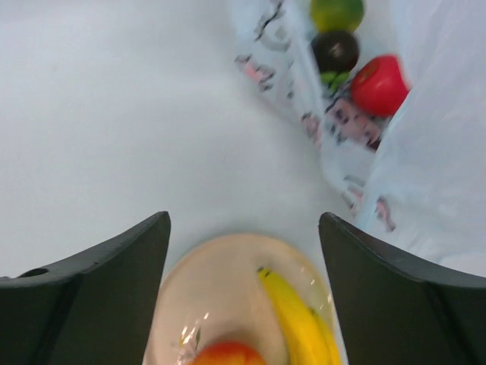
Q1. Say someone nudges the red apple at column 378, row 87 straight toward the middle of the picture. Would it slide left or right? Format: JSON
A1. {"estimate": "left"}

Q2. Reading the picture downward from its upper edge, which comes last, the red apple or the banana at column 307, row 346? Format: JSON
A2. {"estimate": "the banana"}

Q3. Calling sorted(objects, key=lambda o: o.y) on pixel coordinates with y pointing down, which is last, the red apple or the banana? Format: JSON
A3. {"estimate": "the banana"}

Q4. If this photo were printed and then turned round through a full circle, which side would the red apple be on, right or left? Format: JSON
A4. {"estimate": "right"}

